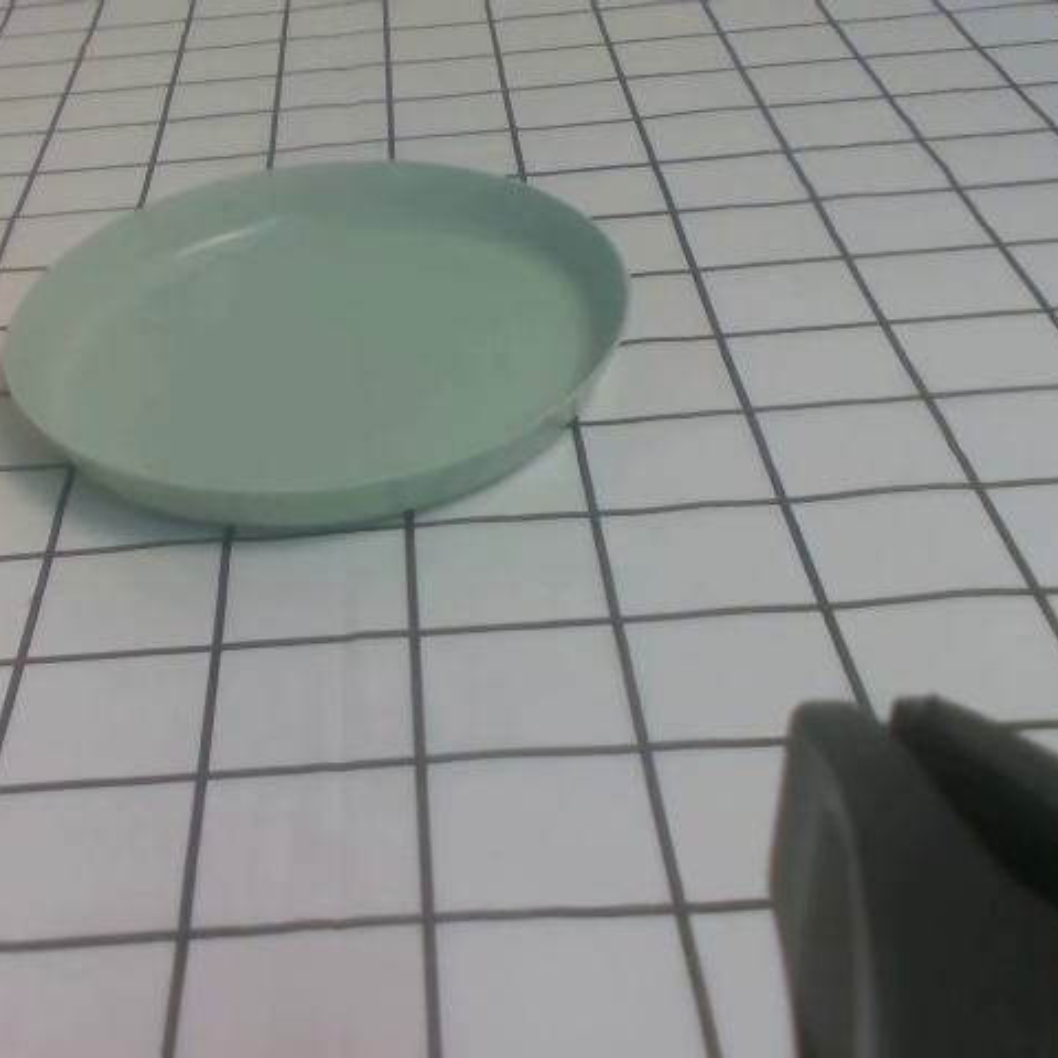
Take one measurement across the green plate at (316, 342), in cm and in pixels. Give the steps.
Real span ≈ 18.0 cm
Edges: (7, 344), (613, 344)
Span in pixels = 613 − 7 = 606 px
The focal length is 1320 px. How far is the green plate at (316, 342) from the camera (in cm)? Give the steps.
Depth = focal length × real span ÷ span in pixels = 1320 × 18.0 ÷ 606 = 39.2 cm
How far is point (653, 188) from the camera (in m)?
0.50
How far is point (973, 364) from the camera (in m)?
0.39
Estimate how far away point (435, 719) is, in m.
0.29
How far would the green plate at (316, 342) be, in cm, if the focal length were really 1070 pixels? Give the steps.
Depth = focal length × real span ÷ span in pixels = 1070 × 18.0 ÷ 606 = 31.8 cm
